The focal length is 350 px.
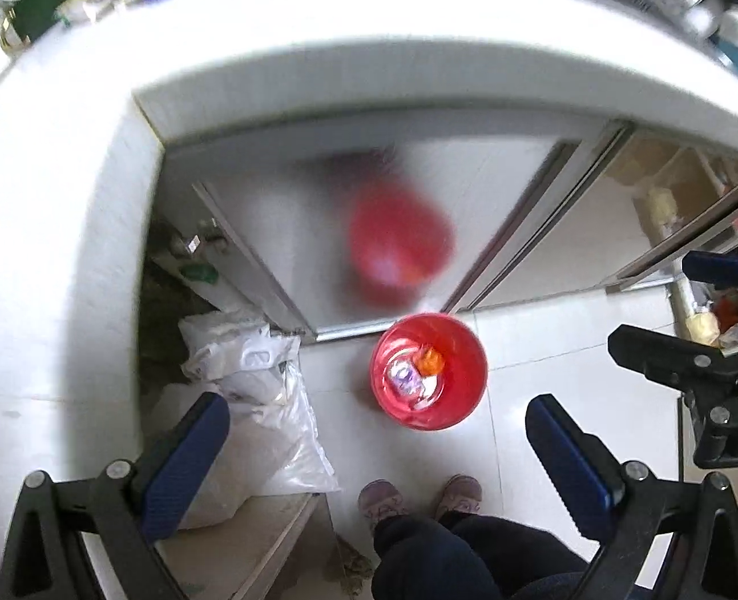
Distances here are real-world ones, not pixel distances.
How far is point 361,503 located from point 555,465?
772 millimetres

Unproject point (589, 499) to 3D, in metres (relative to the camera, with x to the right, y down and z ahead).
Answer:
(0.054, 0.050, 0.062)

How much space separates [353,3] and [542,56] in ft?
0.33

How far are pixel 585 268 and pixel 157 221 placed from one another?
29.22 inches

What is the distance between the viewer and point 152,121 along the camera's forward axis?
0.457 ft

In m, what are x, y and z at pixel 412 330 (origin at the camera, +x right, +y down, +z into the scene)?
(0.090, 0.062, 0.702)

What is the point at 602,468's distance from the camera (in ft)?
0.21

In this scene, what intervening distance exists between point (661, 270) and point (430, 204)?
3.011 ft

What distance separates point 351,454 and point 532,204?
68.5cm

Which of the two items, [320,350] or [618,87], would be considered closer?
[618,87]

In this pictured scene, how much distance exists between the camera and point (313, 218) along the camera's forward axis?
299mm

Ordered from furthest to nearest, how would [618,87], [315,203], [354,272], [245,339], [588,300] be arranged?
[588,300], [245,339], [354,272], [315,203], [618,87]

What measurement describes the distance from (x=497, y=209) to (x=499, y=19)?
0.23 meters

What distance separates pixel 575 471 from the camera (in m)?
0.07

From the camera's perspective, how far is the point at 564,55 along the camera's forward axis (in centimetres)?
12.7

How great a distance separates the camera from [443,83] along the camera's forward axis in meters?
0.15

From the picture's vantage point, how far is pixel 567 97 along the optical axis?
0.16 metres

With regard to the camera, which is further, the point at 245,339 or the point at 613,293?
the point at 613,293

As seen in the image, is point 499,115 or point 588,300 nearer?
point 499,115

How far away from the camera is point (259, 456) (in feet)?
1.70

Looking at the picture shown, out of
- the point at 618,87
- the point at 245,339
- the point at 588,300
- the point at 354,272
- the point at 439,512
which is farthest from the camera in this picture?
the point at 588,300

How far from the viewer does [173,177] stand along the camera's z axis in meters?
0.19

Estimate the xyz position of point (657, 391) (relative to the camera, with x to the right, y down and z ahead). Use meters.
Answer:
(0.924, 0.303, 0.793)
